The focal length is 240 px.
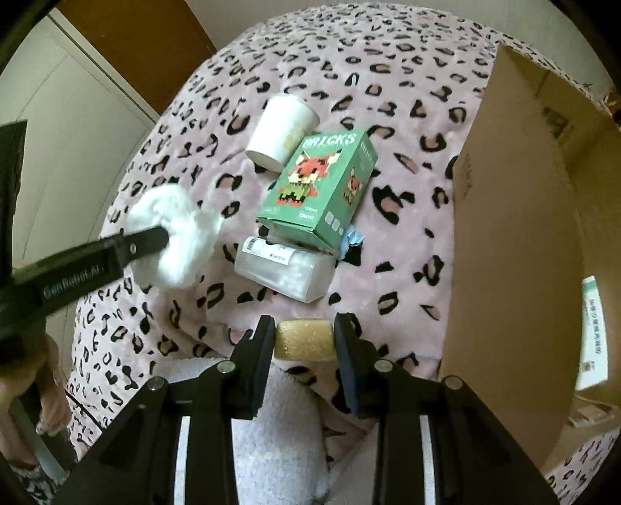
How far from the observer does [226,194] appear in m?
0.292

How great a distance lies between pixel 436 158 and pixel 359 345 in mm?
246

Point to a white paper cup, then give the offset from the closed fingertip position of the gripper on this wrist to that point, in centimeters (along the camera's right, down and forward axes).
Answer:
(281, 132), offset (-2.5, -17.3, 10.2)

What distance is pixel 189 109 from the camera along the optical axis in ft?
1.239

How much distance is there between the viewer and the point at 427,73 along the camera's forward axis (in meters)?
0.252

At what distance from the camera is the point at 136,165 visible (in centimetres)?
39.2

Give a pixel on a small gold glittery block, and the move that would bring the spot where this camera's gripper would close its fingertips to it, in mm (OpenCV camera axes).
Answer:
[305,338], offset (-1, 3, -12)

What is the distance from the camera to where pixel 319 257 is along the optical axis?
0.653 ft

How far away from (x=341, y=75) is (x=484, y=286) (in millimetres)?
354

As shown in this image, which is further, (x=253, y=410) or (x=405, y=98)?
(x=405, y=98)

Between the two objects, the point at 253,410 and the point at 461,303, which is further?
the point at 461,303

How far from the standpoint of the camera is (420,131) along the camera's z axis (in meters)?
0.241

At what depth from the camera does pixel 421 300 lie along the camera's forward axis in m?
0.201

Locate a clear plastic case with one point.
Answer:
(283, 272)

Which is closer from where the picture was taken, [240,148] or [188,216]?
[188,216]

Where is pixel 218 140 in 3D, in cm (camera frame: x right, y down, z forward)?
(-13.6, -18.9, 32.7)

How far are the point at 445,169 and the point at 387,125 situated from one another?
0.296 ft

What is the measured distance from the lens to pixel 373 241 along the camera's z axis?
22.8 centimetres

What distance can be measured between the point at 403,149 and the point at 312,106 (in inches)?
5.72

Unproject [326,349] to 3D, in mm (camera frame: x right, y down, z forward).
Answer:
(11, 46, 117)

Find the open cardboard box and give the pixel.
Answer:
(516, 218)
